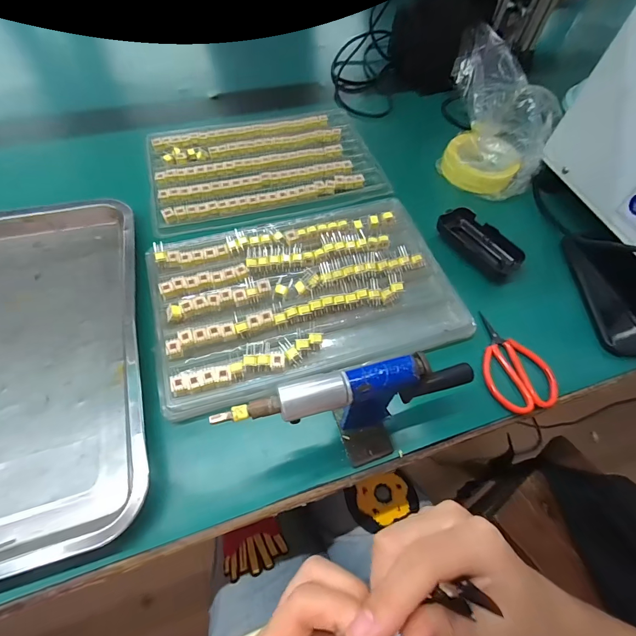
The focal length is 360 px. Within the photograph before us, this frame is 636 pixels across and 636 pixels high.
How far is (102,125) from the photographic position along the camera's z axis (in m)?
0.640

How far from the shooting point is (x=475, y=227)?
1.522 feet

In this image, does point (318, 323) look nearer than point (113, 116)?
Yes

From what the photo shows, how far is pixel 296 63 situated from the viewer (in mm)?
1002

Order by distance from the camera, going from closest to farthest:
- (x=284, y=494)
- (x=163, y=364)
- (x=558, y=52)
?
(x=284, y=494)
(x=163, y=364)
(x=558, y=52)

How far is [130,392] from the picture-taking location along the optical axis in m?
0.319

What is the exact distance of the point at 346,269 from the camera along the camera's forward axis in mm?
404

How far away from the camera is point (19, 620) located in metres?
0.771

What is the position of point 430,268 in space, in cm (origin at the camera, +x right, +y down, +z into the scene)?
(13.3, -5.8, 42.1)

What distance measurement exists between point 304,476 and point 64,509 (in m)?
0.194

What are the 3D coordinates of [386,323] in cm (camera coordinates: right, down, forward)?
(7.4, 0.6, 38.6)

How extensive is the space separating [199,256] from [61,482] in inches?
9.76

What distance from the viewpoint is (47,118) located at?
1.925 feet

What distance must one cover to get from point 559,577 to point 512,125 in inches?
25.88

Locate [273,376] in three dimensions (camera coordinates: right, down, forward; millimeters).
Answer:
(-43, 56, 343)

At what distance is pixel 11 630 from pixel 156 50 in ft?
4.473

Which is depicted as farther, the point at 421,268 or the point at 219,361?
the point at 421,268

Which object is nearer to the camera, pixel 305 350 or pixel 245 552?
pixel 305 350

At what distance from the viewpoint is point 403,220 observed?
0.454m

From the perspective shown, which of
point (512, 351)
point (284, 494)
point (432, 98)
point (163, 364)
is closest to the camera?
point (284, 494)

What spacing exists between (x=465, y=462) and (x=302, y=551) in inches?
26.04

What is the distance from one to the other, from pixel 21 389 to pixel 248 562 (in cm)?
32.1

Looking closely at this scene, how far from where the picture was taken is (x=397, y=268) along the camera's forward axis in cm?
41.3
